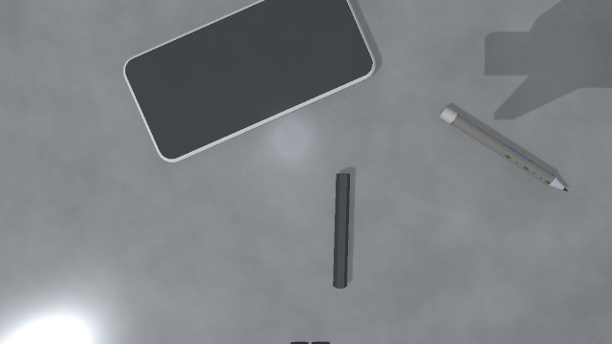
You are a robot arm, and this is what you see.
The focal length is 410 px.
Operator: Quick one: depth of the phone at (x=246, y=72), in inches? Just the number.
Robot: 10.2
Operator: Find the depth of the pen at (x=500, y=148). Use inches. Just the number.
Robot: 10.3
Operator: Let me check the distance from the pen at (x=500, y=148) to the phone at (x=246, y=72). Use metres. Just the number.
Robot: 0.168
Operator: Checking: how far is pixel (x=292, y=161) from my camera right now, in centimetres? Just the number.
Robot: 26.9
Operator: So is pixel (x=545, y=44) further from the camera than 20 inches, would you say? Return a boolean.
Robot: false
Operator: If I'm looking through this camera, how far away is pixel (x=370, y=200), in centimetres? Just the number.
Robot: 26.9
